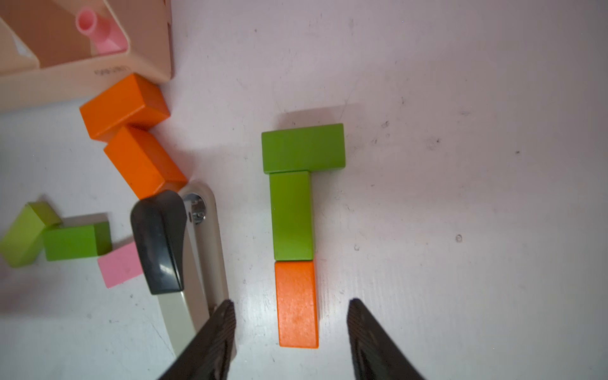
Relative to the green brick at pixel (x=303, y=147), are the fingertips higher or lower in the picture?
The fingertips are lower in the picture.
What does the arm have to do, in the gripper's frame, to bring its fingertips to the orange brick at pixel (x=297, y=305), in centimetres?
The TCP reaches the orange brick at pixel (x=297, y=305) after a tool-frame translation of 0.1 cm to the right, 5.2 cm down and 4.2 cm forward.
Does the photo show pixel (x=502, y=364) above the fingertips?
No.
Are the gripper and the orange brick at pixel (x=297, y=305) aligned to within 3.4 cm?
no
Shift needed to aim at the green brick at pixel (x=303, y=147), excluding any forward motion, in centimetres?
0.5 cm to the right and 4.4 cm up to line up with the green brick at pixel (x=303, y=147).
